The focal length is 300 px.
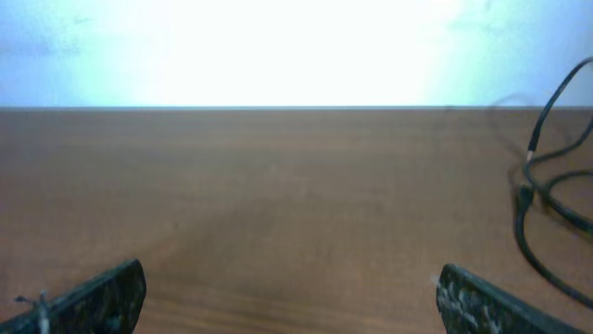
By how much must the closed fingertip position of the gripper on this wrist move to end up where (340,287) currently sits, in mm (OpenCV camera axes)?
(43, 75, 178)

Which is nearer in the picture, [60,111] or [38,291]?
[38,291]

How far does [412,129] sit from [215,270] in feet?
1.176

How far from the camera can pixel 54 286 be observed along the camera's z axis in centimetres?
29.9

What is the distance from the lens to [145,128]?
55.5 cm

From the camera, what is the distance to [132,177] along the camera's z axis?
0.437 meters

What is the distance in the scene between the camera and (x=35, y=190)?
43.0 centimetres

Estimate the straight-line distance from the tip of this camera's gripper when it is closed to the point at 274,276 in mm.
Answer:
205

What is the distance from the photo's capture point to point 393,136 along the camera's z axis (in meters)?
0.465

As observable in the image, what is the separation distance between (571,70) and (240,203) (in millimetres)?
531

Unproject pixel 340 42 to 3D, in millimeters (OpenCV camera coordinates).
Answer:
(77, -203, 494)

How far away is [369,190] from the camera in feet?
1.223

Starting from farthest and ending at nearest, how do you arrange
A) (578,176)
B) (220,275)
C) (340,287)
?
(578,176), (220,275), (340,287)

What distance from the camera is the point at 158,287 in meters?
0.288

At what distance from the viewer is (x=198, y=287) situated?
0.932 feet

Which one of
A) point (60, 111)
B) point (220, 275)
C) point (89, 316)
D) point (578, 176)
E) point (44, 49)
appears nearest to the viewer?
point (89, 316)

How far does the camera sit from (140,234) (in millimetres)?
346

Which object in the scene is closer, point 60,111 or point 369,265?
point 369,265

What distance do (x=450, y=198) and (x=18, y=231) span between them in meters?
0.524

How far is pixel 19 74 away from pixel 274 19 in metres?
0.578

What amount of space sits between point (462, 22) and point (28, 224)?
2.155 ft

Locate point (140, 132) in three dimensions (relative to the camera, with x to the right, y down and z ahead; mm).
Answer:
(-280, -61, 547)

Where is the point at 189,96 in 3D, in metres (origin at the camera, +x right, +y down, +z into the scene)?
(-0.210, -0.139, 0.604)

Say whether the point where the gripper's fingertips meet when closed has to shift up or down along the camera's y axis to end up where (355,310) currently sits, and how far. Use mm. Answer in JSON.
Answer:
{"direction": "down", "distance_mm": 88}

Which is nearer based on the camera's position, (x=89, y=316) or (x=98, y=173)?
(x=89, y=316)

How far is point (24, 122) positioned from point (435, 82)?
0.814 metres

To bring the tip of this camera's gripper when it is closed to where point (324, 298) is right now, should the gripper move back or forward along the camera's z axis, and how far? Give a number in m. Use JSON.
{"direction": "forward", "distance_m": 0.170}
